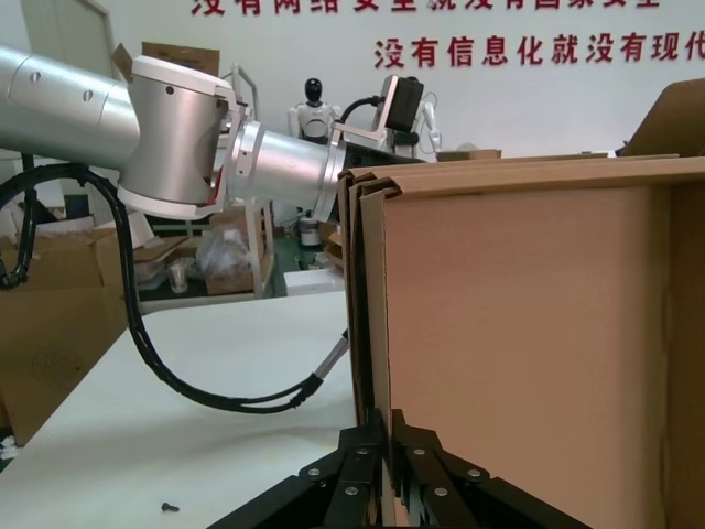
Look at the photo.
Please determine whether the spot at pixel 310,205 is closer to the camera than the spot at pixel 161,18.
yes
What is the depth value of the spot at pixel 497,73, in cm?
Maybe 410.8 centimeters.
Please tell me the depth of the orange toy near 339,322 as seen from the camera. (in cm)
I can't spot any orange toy.
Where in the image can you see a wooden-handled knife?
No wooden-handled knife in view, so I can't say.
Point to any box, then give the depth in cm.
518,353, 22.9 centimeters
